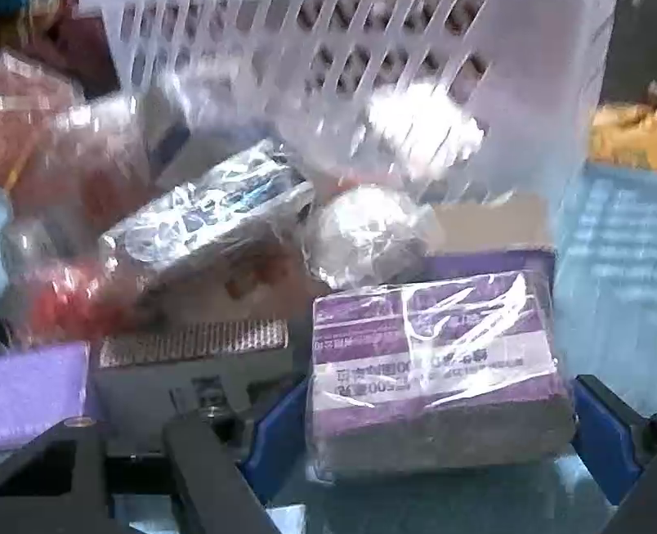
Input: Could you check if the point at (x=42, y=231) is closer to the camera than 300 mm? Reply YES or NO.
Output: YES
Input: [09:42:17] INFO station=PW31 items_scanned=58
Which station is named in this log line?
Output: The station is PW31.
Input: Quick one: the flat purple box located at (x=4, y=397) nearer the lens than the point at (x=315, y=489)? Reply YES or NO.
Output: YES
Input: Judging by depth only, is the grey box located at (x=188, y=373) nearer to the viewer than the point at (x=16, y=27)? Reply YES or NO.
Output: YES
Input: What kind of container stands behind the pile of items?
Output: A whitish plastic basket with slotted holes stands behind them.
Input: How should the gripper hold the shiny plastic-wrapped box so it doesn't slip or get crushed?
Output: Firmly but gently, by its sides
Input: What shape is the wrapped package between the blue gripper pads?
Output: It is a rectangular block, like a small box.
